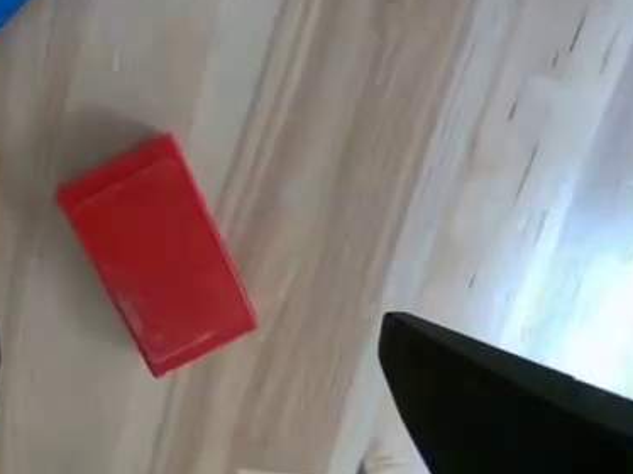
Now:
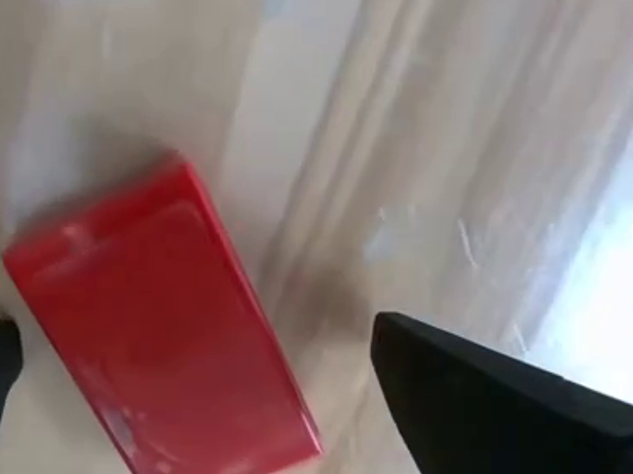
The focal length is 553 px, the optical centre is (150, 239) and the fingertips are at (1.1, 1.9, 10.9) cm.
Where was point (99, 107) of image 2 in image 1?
[111, 101]
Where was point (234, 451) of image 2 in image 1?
[204, 325]
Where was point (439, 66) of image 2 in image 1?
[317, 82]
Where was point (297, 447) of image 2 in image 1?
[244, 322]
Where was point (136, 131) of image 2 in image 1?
[134, 116]
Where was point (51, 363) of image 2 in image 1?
[77, 278]
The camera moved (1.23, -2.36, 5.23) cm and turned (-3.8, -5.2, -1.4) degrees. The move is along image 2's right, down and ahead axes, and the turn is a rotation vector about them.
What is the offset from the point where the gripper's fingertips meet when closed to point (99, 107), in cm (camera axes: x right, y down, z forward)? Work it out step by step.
Same point in image 1: (111, 101)
Lens distortion: small
With the camera's turn undone = (111, 101) rotated by (3.8, 5.2, 1.4) degrees = (165, 61)
Parallax in x = 165 - 99 = 66 px
Pixels from centre = 165 - 150 = 15 px
Depth = (focal length * move right - pixels from centre * move ahead) / parallax = (553 * 1.23 - 15 * 5.23) / 66 = (680.19 - 78.45) / 66 = 601.74 / 66 = 9.1 cm
Right of the camera = (x - centre x) * depth / focal length = (99 - 150) * 9.1 / 553 = -0.8 cm
Down from the camera = (y - centre y) * depth / focal length = (107 - 239) * 9.1 / 553 = -2.2 cm
From the fingertips = (right, down, depth) - fingertips = (-0.8, -2.2, 9.1) - (1.1, 1.9, 10.9) = (-1.9, -4.1, -1.8) cm
Between the fingers? no
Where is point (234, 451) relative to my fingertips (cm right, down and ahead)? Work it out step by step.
Same point in image 1: (204, 325)
Lens distortion: small
With the camera's turn undone = (204, 325) rotated by (3.8, 5.2, 1.4) degrees = (253, 291)
Parallax in y = 291 - 451 = -160 px
Pixels from centre = 291 - 239 = 52 px
Depth = (focal length * move down - pixels from centre * move ahead) / parallax = (553 * (-2.36) - 52 * 5.23) / (-160) = (-1305.08 - 271.96) / (-160) = -1577.04 / (-160) = 9.9 cm
Right of the camera = (x - centre x) * depth / focal length = (234 - 150) * 9.9 / 553 = 1.5 cm
Down from the camera = (y - centre y) * depth / focal length = (451 - 239) * 9.9 / 553 = 3.8 cm
From the fingertips = (right, down, depth) - fingertips = (1.5, 3.8, 9.9) - (1.1, 1.9, 10.9) = (0.4, 1.9, -1.0) cm
Between the fingers? maybe
